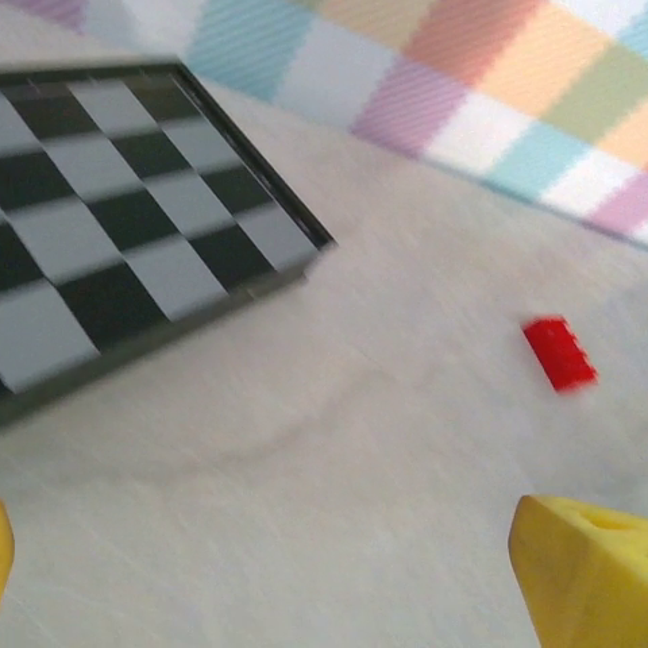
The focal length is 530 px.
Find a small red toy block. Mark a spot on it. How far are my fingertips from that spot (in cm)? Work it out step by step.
Where the fingertips would meet: pixel (260, 526), depth ~ 9.3 cm
Small red toy block: pixel (567, 367), depth ~ 43.1 cm
Ahead = object depth - fingertip depth = 43.1 - 9.3 = 33.8 cm
Right of the fingertips ~ 25.5 cm
Down from the fingertips ~ -0.1 cm
Straight-line distance = sqrt(ahead**2 + right**2 + down**2) = sqrt(33.8**2 + 25.5**2 + (-0.1)**2) = 42.3 cm
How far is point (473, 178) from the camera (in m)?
0.59
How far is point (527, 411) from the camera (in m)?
0.41
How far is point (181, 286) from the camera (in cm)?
27.2
